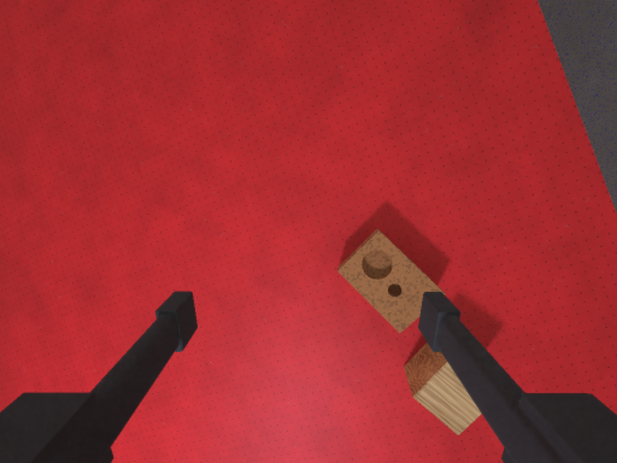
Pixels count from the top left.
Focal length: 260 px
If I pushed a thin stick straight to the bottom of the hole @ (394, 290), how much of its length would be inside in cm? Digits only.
0.9
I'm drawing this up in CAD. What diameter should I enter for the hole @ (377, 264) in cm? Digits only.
2.9
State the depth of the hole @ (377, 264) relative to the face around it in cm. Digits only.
0.9
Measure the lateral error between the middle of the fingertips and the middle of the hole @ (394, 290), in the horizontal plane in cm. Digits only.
6.4
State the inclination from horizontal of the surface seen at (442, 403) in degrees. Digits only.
0
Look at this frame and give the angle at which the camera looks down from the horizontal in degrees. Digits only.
79
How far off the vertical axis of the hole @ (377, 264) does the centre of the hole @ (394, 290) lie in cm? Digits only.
3.0
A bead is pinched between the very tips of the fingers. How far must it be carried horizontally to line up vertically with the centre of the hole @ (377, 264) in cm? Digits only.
4.1
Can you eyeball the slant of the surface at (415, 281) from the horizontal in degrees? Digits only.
0
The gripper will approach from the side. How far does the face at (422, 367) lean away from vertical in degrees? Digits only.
0
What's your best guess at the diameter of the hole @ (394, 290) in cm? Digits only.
1.3
